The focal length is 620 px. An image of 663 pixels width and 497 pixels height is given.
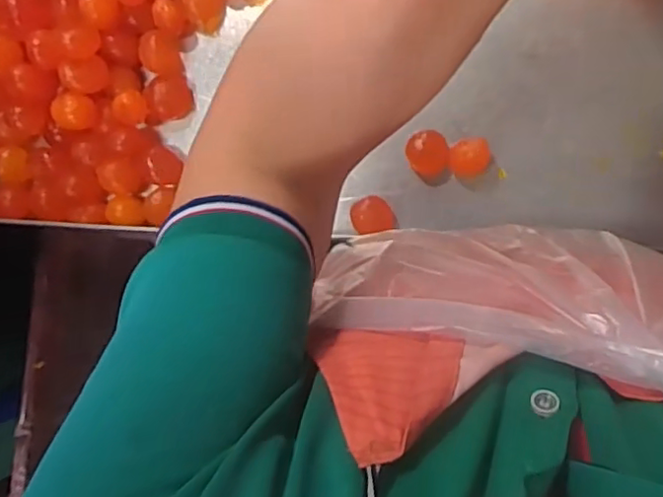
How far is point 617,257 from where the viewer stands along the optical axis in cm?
32.8

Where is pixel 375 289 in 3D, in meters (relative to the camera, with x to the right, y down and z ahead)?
(0.022, 0.020, 0.304)

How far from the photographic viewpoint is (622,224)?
0.46m

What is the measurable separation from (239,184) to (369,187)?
0.23m

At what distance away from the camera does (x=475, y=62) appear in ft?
1.54

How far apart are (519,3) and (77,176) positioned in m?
0.37

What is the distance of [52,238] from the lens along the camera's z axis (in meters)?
0.66

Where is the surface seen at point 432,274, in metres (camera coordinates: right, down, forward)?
(0.051, 0.013, 0.312)

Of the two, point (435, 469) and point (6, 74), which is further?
point (6, 74)

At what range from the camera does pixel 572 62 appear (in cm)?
45.8

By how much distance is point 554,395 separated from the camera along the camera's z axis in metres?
0.25

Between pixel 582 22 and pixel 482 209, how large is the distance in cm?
15.8

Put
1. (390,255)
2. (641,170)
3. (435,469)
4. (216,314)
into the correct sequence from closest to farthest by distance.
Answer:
1. (435,469)
2. (216,314)
3. (390,255)
4. (641,170)

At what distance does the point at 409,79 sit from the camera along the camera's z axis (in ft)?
0.83

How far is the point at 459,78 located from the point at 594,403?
293mm

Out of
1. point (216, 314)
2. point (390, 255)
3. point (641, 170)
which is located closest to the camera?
point (216, 314)

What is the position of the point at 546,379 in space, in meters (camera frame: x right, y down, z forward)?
(0.091, 0.056, 0.259)

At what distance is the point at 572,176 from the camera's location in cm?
46.3

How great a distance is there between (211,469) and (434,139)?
321 mm

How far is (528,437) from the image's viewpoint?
0.778ft

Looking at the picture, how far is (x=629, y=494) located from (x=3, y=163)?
1.658 feet

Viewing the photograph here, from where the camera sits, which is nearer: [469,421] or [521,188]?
[469,421]
